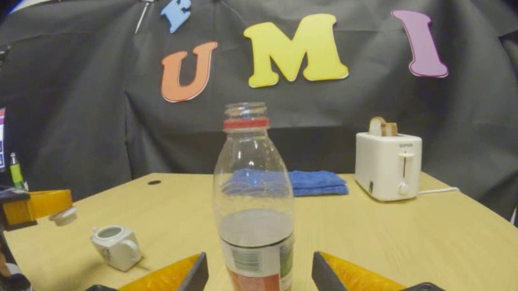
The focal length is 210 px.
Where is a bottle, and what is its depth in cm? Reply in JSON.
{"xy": [251, 182], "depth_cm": 13.2}
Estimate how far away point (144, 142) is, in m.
1.039
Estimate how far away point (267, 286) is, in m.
0.146
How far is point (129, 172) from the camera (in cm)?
111.7
